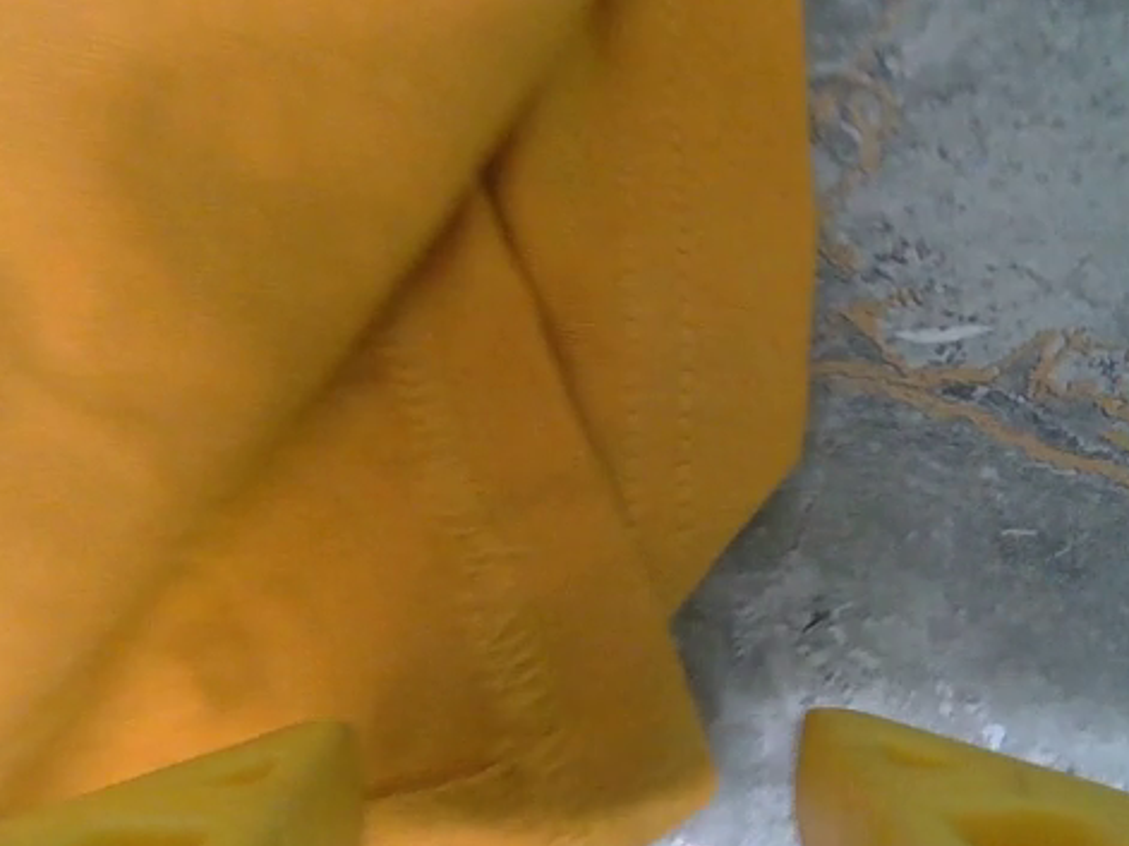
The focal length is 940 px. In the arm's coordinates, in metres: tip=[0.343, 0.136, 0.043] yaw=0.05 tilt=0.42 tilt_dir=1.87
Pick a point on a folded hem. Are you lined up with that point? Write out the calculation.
Folded hem: at (614, 552)
Spot straight below the gripper: (594, 702)
Offset right in the image ≈ 0.003 m
Offset up in the image ≈ 0.018 m
Image right, in the arm's axes = (cos(yaw), sin(yaw)) = (cos(0.05), sin(0.05)) = (0.999, 0.050)
Image up, in the arm's axes = (-sin(yaw), cos(yaw)) = (-0.050, 0.999)
Move = offset right × image right + offset up × image up = 0.003 × (0.999, 0.050) + 0.018 × (-0.050, 0.999) = (0.002, 0.018) m
Goal = tip + move = (0.343, 0.136) + (0.002, 0.018) = (0.345, 0.154) m
Length of the move = √(0.002² + 0.018²) = 0.018 m
Lined up (within 0.02 m)? 0.018 < 0.02, so yes
